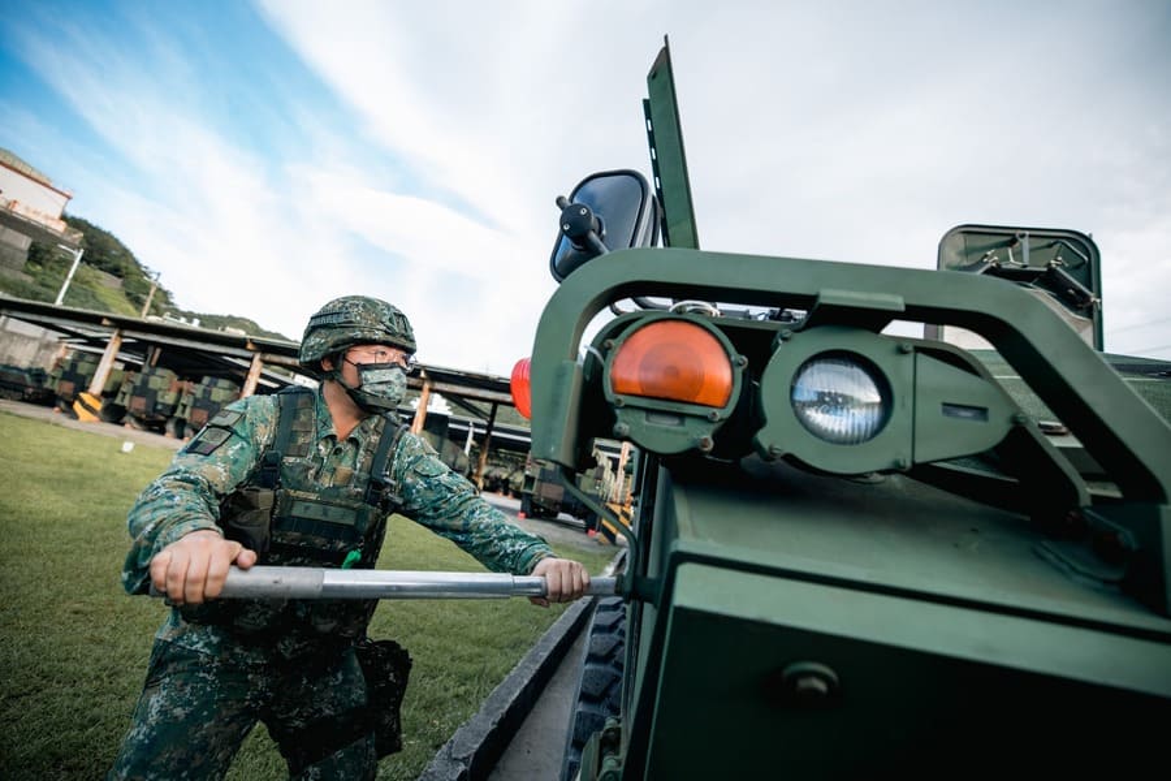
farther of the military helmet and the point at (837, 336): The military helmet
farther of the eyeglasses and the headlight housing seen at (874, 401): The eyeglasses
farther of the point at (673, 365) and the camouflage jacket: The camouflage jacket
